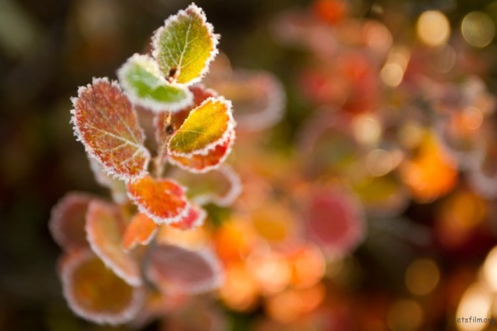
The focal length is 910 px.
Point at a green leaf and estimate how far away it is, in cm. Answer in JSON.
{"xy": [185, 45], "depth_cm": 16.1}
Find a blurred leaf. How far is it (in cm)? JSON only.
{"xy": [111, 240], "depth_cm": 19.0}
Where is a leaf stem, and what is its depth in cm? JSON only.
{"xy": [162, 143], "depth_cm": 16.9}
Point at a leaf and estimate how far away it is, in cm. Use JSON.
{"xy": [110, 130], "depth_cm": 16.2}
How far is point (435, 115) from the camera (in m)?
0.248
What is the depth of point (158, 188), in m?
0.172
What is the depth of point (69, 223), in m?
0.208
